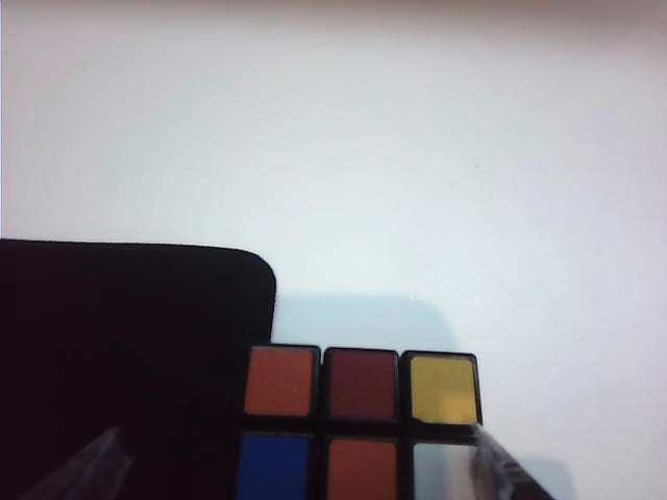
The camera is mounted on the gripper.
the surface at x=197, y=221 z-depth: 19.3 centimetres.
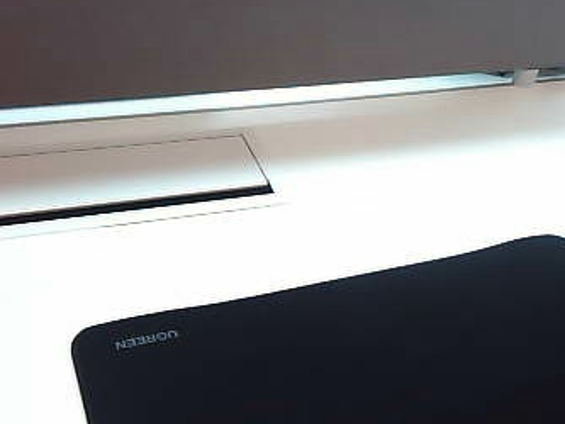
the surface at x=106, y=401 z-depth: 41.9 centimetres.
